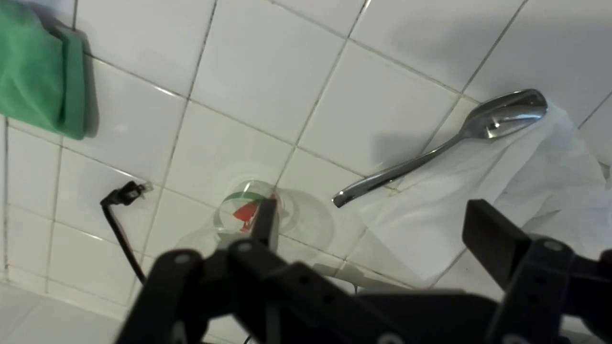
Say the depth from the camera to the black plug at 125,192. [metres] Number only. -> 0.371
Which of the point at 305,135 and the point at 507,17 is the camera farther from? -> point at 305,135
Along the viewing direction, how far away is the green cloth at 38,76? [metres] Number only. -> 0.305
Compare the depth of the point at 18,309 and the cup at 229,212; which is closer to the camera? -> cup at 229,212
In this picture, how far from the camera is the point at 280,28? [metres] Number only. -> 0.292
